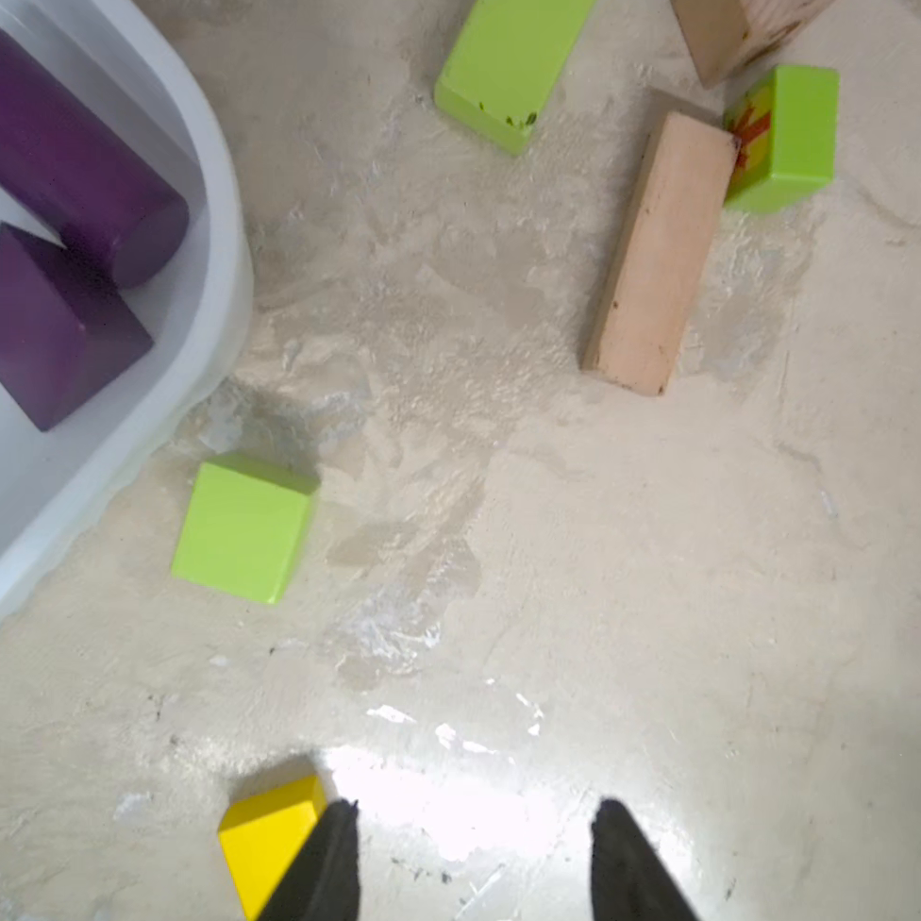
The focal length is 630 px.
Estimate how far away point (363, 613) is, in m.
0.20
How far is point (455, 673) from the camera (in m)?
0.21
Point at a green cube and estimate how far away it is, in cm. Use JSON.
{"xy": [246, 526], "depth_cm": 16.6}
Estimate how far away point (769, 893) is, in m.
0.23
